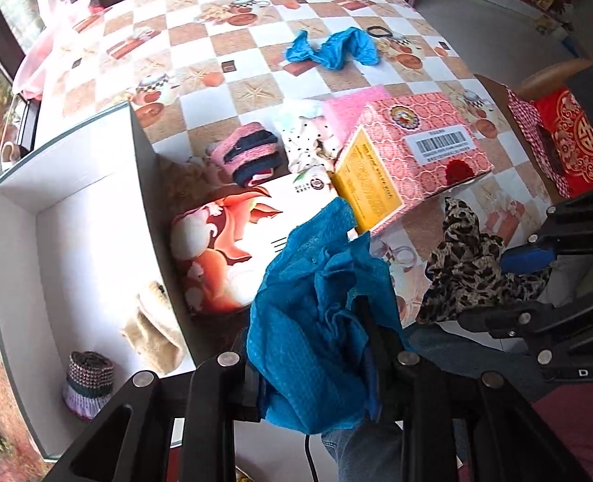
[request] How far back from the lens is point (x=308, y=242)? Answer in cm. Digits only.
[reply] 11.7
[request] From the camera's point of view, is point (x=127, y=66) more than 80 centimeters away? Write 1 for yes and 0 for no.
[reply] 0
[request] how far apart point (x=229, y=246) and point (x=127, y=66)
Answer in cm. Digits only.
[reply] 36.7
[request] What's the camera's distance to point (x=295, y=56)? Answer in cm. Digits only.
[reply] 33.7
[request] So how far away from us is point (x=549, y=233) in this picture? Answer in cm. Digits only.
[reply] 12.3
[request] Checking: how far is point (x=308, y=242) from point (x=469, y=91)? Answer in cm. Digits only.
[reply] 49.2
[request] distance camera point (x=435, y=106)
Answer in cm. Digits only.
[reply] 17.8
